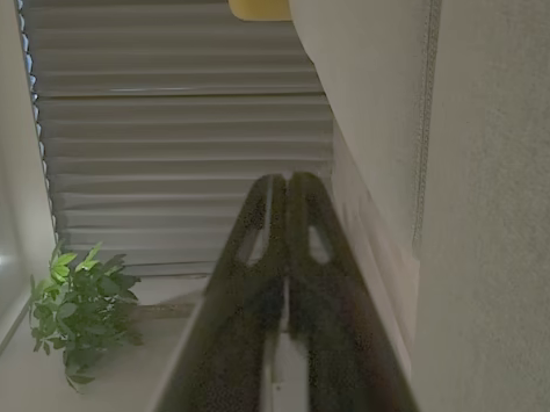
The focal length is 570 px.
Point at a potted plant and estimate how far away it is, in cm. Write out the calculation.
Location: (81, 306)
Edge pixels: (36, 344), (128, 274)
Apparent size = sqrt((128 - 36)^2 + (344 - 274)^2) = 116 px
Real size ≈ 72.8 cm
Distance = focal length * real size / apparent size = 570 * 72.8 / 116 = 357.7 cm
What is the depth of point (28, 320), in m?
3.900
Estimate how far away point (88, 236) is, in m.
4.177
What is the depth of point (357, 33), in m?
0.780
